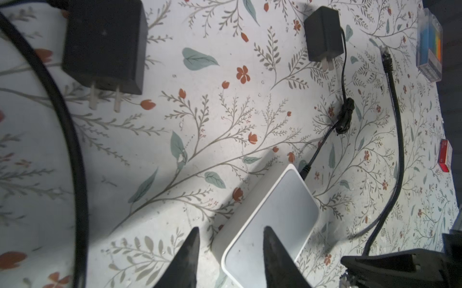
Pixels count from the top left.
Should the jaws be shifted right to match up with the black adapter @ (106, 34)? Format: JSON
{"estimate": false}
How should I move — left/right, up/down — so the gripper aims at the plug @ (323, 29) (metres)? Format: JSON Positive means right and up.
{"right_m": 0.110, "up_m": 0.115}
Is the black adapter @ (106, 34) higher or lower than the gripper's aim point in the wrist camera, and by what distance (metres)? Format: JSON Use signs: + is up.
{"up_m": 0.098}
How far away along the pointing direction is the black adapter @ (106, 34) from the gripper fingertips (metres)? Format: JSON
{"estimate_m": 0.046}
